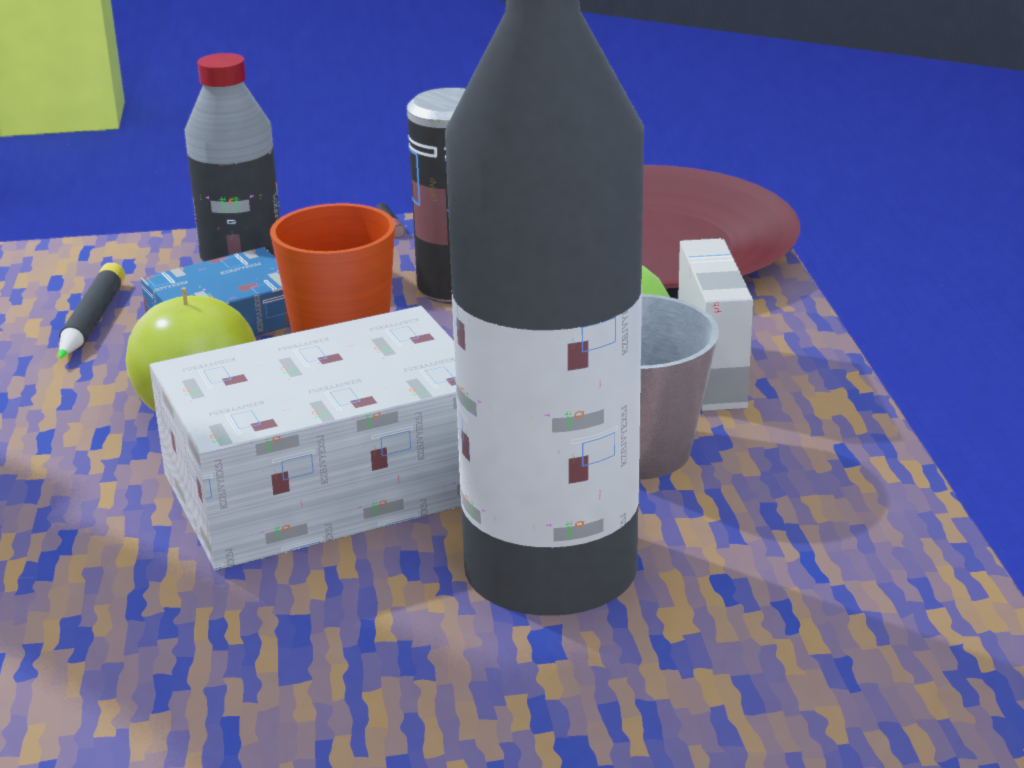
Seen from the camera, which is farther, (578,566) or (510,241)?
(578,566)

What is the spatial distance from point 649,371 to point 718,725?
207 mm

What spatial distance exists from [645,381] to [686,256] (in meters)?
0.152

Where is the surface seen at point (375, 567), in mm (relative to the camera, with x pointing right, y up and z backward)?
(-69, -93, -867)

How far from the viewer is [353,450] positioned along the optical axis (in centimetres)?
86.9

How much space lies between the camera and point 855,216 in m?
3.526

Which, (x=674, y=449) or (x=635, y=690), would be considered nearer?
(x=635, y=690)

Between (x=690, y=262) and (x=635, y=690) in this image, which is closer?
(x=635, y=690)

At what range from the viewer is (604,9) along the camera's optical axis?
480.6cm

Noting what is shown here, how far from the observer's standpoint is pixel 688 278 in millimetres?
1017

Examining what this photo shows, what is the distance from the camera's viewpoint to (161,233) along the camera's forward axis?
1246 mm

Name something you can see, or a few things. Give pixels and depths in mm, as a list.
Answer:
- bottle (230, 162): 1118 mm
- cup (334, 274): 974 mm

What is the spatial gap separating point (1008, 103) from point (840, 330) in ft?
10.616

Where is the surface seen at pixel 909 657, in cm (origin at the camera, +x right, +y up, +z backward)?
(18.5, -12.7, -79.3)

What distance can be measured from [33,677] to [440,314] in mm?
411

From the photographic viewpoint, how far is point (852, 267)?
10.857 feet

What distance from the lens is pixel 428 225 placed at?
110.5 centimetres

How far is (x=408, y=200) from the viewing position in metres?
3.656
